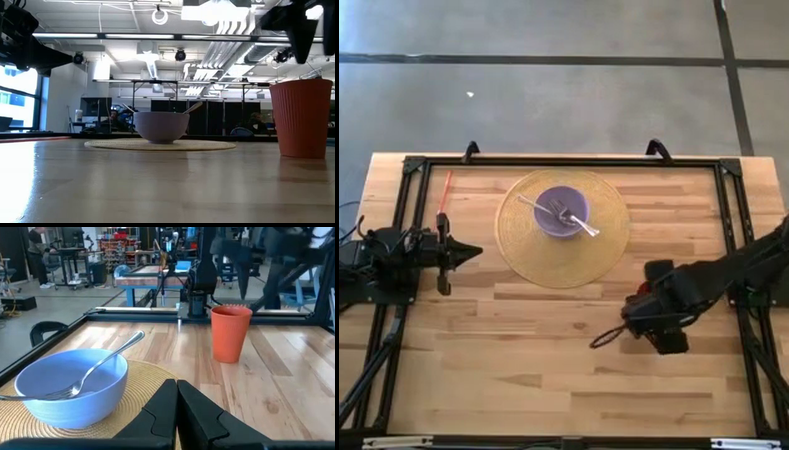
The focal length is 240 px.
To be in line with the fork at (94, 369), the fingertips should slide 0.12 meters left.
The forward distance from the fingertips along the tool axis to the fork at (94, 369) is 0.27 meters.
